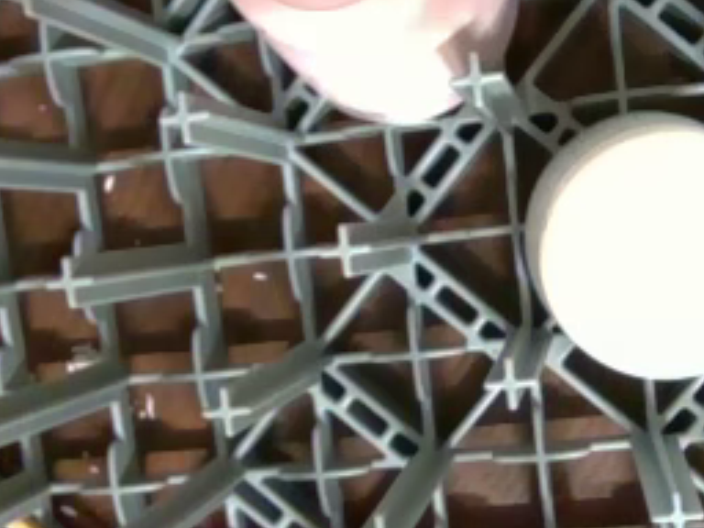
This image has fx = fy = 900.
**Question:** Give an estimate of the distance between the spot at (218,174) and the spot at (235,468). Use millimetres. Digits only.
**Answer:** 104

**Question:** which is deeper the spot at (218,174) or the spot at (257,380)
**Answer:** spot at (218,174)

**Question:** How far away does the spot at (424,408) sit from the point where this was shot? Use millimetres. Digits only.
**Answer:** 303

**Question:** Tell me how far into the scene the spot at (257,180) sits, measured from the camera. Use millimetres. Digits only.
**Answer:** 326

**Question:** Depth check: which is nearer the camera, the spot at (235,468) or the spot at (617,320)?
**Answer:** spot at (617,320)

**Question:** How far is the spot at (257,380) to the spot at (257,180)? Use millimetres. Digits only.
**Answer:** 83

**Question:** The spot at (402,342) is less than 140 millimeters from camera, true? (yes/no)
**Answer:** no

